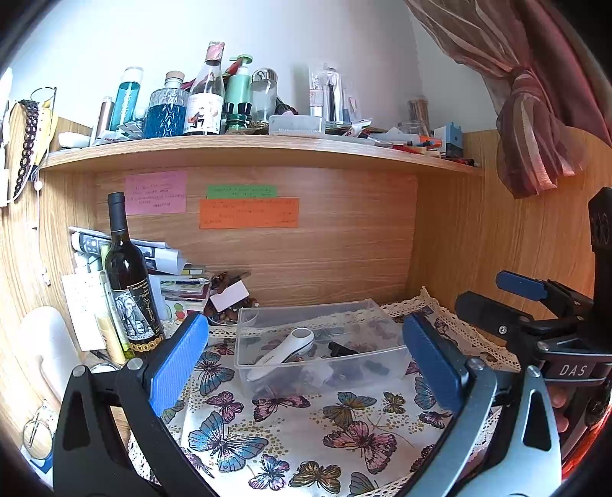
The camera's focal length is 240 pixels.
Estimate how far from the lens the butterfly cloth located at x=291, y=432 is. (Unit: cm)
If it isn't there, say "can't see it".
Approx. 22.5 cm.
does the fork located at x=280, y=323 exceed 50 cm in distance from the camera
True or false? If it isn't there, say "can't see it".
can't see it
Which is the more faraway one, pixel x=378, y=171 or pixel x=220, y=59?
Pixel x=378, y=171.
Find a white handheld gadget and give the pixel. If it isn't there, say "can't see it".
x=285, y=350
